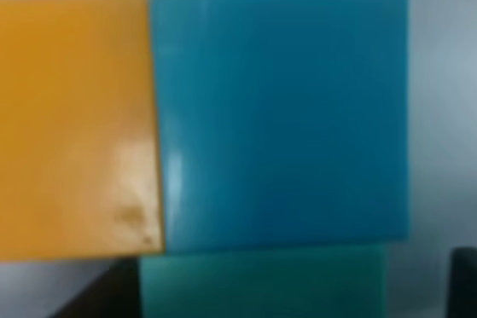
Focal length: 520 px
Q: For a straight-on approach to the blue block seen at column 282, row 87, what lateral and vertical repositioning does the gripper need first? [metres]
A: That's 0.002 meters left and 0.051 meters up.
